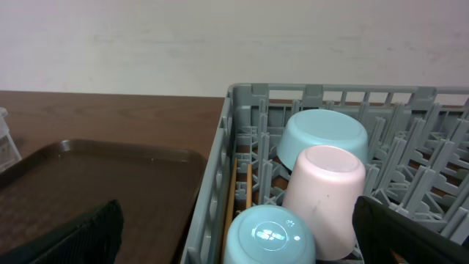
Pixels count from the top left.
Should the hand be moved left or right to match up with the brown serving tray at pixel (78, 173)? Left
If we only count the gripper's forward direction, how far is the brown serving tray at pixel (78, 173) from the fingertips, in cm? Approximately 23.3 centimetres
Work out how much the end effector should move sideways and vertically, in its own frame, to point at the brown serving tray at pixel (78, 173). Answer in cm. 24.0 centimetres to the left / 14.2 centimetres down
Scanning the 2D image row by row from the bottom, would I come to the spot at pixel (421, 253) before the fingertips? Yes
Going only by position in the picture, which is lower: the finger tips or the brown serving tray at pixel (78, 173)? The finger tips
